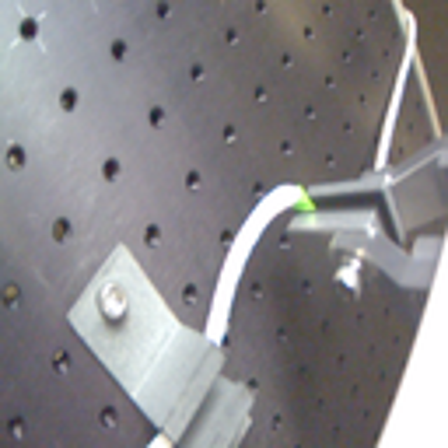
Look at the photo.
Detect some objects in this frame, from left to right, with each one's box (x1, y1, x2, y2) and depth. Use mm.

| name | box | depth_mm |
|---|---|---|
| gray metal bracket | [66, 245, 252, 448] | 125 |
| silver screw | [98, 284, 130, 322] | 121 |

